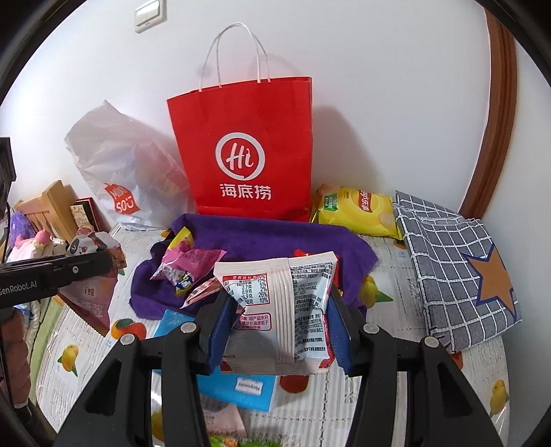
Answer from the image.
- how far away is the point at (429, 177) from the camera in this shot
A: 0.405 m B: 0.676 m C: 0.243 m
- A
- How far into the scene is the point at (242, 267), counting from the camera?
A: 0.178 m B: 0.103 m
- B
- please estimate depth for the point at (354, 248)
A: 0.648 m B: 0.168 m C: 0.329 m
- C
